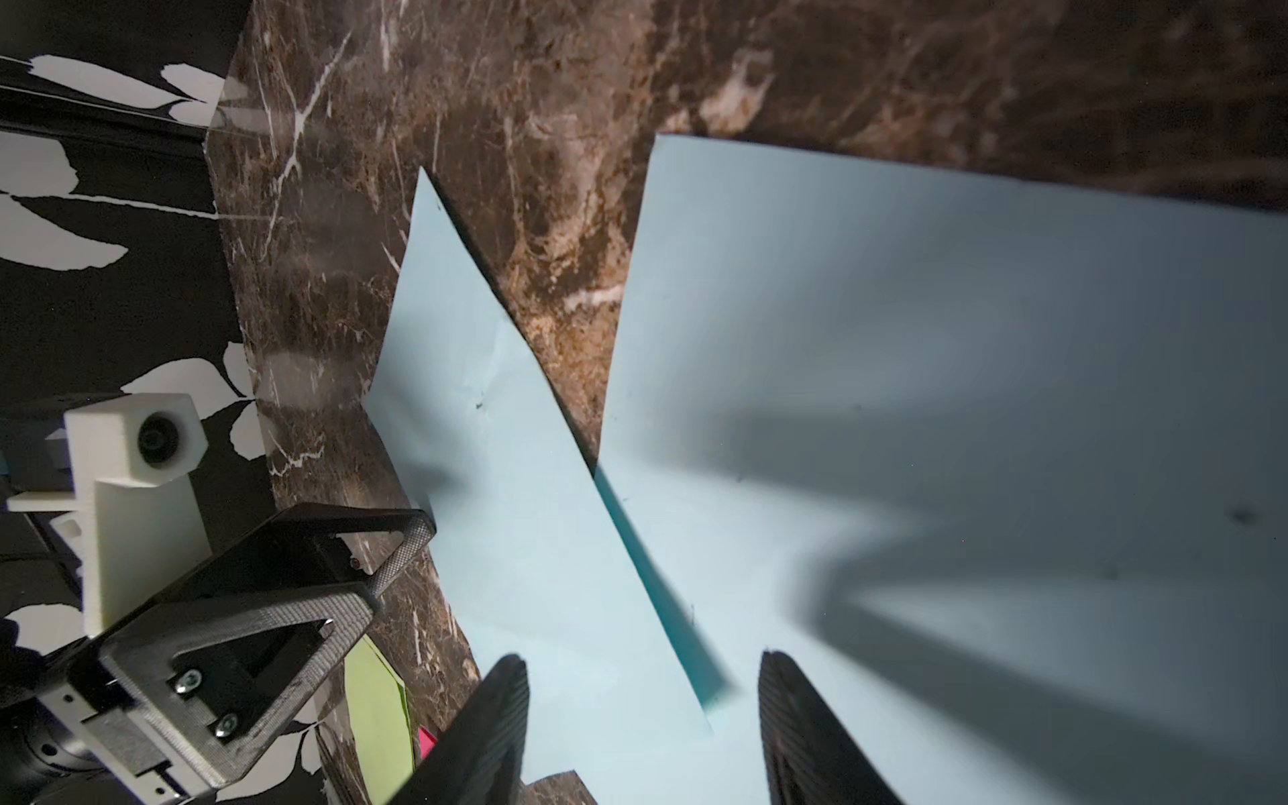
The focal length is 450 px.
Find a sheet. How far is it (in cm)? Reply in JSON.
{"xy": [543, 588], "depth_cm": 17.3}
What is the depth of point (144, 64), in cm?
39.2
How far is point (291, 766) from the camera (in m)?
0.628
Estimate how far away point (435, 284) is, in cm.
19.2
